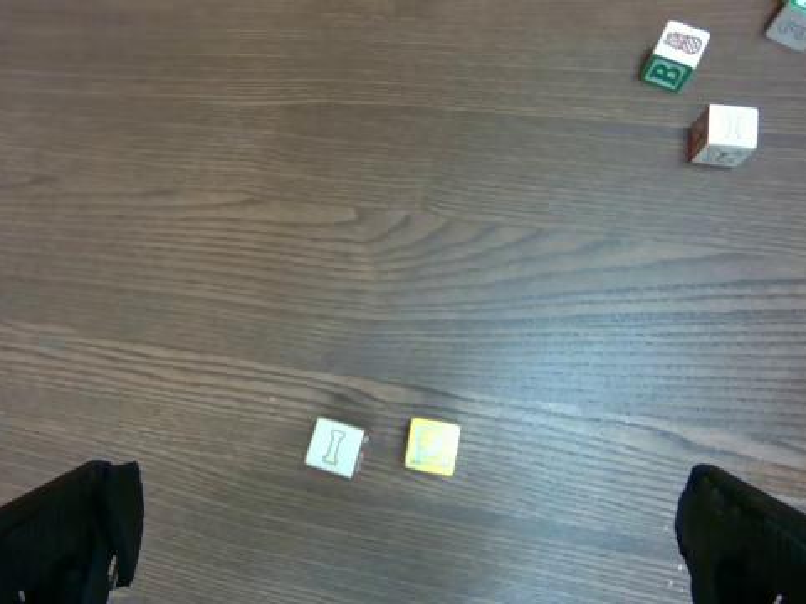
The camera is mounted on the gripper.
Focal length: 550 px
Q1. Left or right: where is the yellow-faced cube @ 434,435 relative to the jaws? Tell me briefly.
A1. The yellow-faced cube @ 434,435? right.

Q2. As seen by the hand camera, should the hand move up or down to line up on the plain pale cube @ 726,126? Tell me briefly.
A2. Head up to aim at the plain pale cube @ 726,126.

Q3. What is the depth gap between the gripper fingertips and the green-edged end cube @ 665,74, along the approach direction only in mm? Tell me briefly.
A3. About 349 millimeters along the axis.

Q4. Please say if the green-edged end cube @ 665,74 is on the left or right of the tool. Tell me briefly.
A4. For the green-edged end cube @ 665,74, it's right.

Q5. Tell me the sideways offset of the plain pale cube @ 726,126 relative to the end effector. Give it in mm. Tell me briefly.
A5. Roughly 220 millimeters right for the plain pale cube @ 726,126.

